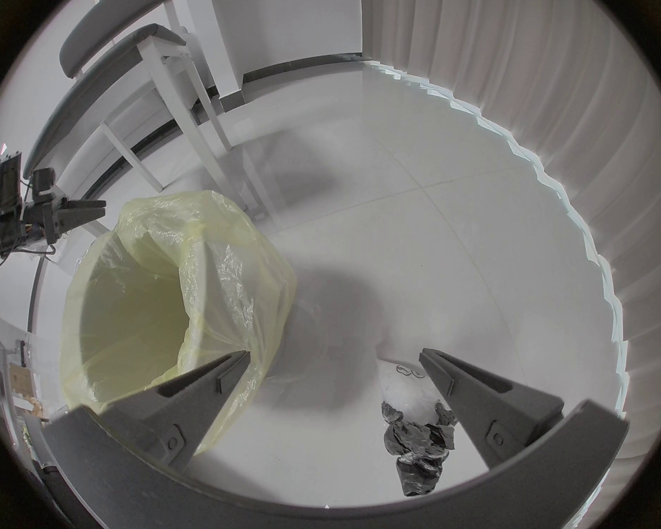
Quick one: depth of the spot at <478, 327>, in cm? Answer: 27.8
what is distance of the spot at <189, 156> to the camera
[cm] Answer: 62.1
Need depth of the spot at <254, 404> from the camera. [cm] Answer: 26.2
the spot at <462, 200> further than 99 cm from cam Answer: nope
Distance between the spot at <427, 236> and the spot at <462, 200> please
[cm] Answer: 17.4
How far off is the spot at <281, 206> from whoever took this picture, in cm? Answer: 42.7
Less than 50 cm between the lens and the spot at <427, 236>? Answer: yep
